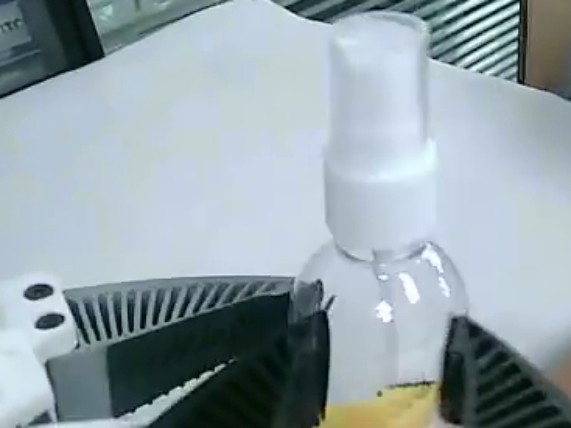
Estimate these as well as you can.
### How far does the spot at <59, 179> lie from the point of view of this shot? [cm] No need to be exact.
51

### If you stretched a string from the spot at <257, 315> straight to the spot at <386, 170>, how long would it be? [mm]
66

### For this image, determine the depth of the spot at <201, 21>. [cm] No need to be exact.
69

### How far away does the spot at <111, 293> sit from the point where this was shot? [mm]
167

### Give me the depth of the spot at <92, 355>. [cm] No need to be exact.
15

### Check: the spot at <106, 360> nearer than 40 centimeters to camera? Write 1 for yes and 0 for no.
1

